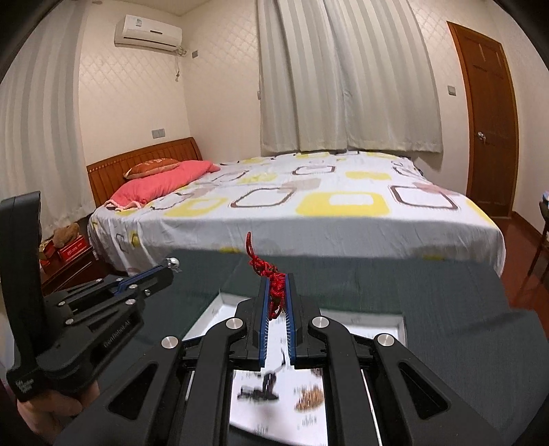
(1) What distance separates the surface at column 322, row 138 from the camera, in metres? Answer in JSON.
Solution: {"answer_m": 1.663}
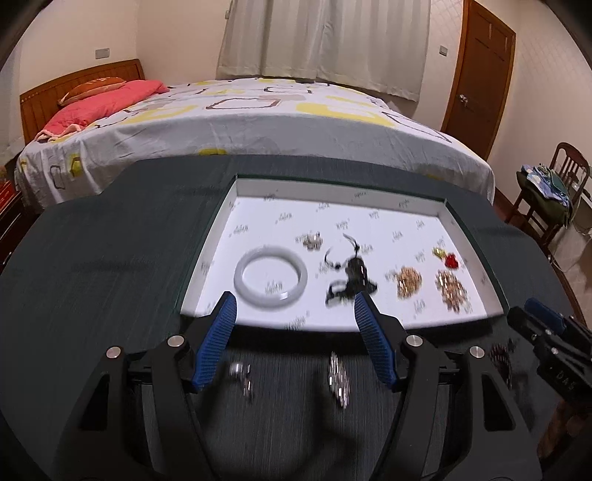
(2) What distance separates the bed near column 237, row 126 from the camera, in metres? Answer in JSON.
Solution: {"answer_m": 0.474}
